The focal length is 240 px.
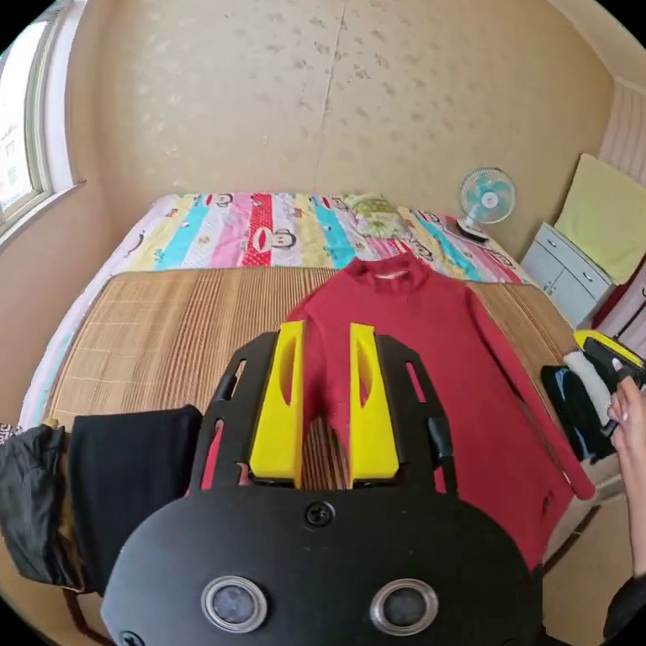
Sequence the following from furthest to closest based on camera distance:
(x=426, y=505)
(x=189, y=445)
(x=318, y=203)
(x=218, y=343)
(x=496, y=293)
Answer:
(x=318, y=203) > (x=496, y=293) > (x=218, y=343) > (x=189, y=445) > (x=426, y=505)

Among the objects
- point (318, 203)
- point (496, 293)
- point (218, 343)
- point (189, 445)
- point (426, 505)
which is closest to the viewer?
point (426, 505)

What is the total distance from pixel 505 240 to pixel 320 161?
1874 mm

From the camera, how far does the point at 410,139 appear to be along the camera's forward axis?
4.013 ft

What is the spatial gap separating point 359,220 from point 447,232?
25.70 inches

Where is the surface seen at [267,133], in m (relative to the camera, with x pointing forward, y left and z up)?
(1.161, 0.348, 1.154)

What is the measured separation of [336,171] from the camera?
54.22 inches

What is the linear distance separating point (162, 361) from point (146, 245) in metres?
0.70

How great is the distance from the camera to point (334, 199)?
4.751 ft

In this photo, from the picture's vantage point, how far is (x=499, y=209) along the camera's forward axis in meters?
1.22

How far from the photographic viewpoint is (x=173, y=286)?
73.1cm

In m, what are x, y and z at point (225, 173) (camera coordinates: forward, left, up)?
(1.304, 0.643, 0.972)

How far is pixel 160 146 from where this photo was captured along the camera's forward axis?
1.07m

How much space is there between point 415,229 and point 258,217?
92.1 cm

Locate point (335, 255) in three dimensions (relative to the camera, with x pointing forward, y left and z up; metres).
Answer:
(0.985, -0.051, 0.287)

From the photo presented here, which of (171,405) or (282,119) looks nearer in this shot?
(171,405)

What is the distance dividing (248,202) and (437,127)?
134.0 centimetres

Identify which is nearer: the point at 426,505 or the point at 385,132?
the point at 426,505

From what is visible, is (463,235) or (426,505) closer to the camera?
(426,505)

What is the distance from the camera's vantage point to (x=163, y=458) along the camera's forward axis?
0.32m

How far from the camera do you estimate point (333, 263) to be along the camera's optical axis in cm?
93.4

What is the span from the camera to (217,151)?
1.19 metres

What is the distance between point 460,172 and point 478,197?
29.9 centimetres
